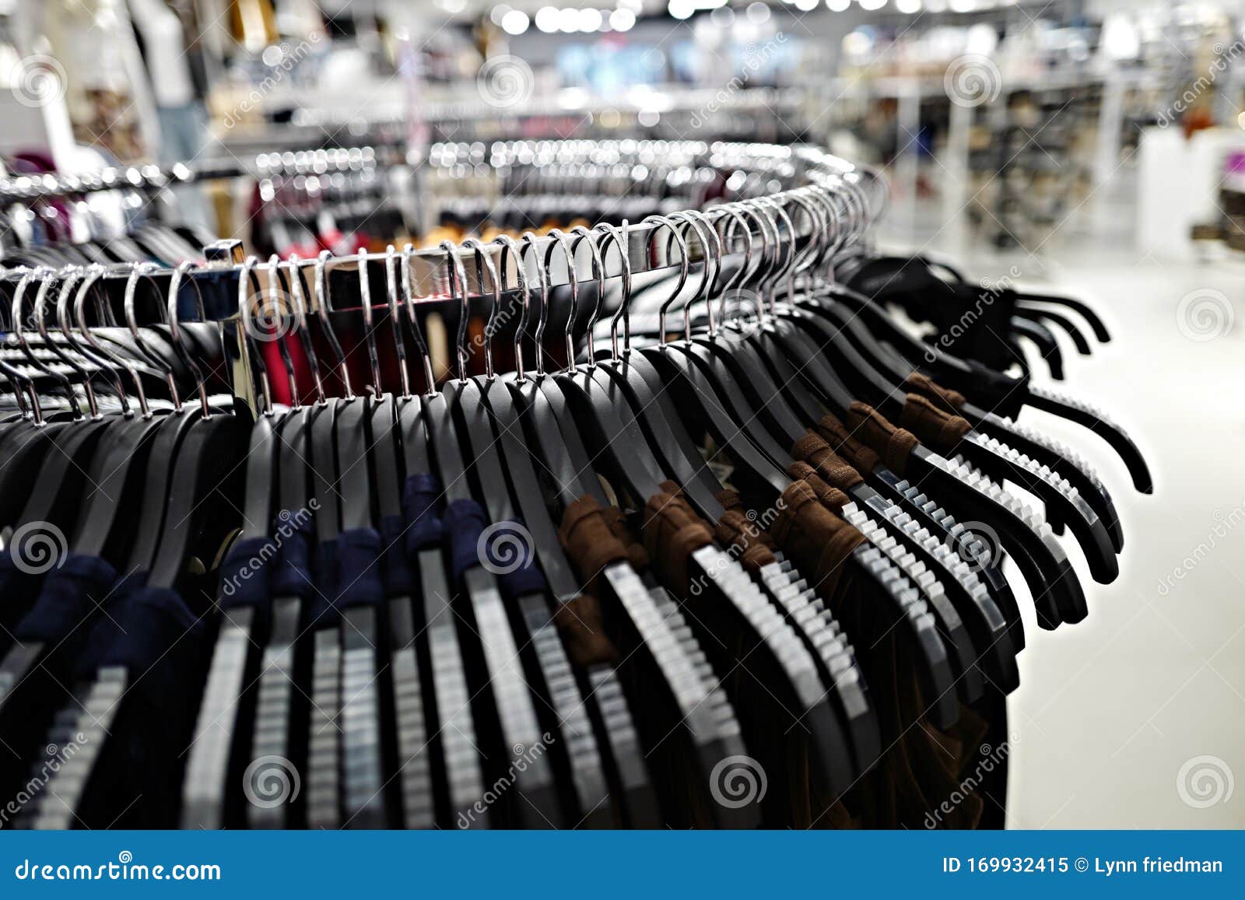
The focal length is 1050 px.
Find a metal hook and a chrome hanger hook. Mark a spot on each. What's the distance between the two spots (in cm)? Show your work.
Metal hook: pixel (178, 331), depth ~ 47.3 cm
Chrome hanger hook: pixel (396, 319), depth ~ 49.9 cm
Offset in the image plane ~ 9.3 cm
Depth offset = 49.9 - 47.3 = 2.6 cm
Distance = sqrt(offset in the image plane**2 + depth offset**2) = sqrt(9.3**2 + 2.6**2) = 9.7 cm
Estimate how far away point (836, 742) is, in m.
0.394
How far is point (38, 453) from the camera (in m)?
0.491
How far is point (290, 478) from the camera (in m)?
0.475
